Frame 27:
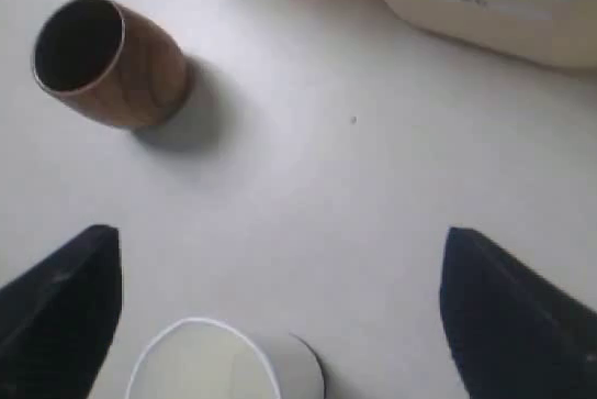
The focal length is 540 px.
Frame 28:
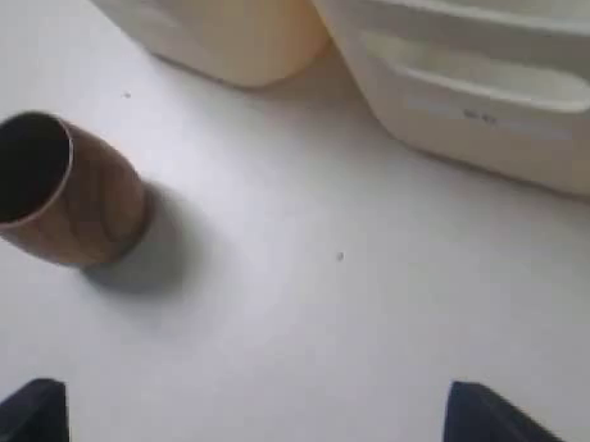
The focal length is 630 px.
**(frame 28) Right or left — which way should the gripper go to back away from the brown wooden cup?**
right

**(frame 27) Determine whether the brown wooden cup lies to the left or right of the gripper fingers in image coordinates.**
left

